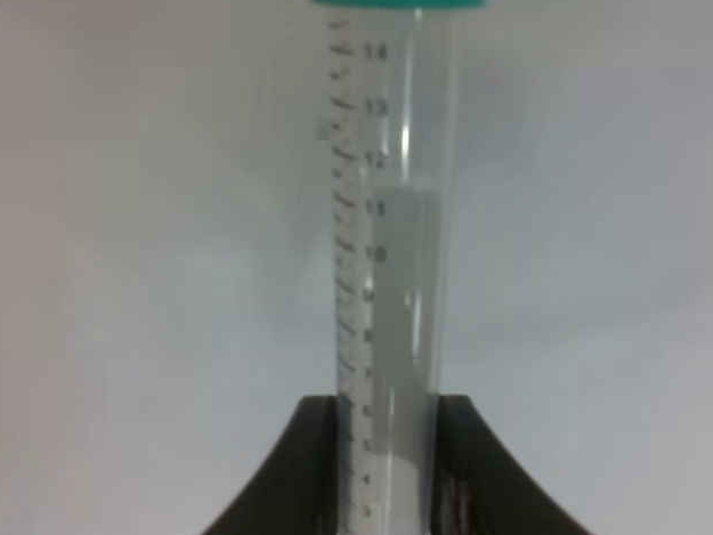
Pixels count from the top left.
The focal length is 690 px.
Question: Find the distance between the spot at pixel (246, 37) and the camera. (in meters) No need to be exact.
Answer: 0.17

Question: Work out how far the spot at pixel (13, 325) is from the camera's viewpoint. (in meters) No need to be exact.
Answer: 0.19

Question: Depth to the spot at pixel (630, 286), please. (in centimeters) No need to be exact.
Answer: 19

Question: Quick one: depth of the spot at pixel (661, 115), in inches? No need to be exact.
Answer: 7

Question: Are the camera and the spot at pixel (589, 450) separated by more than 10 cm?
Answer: yes

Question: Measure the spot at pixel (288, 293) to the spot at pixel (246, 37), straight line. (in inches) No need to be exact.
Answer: 3

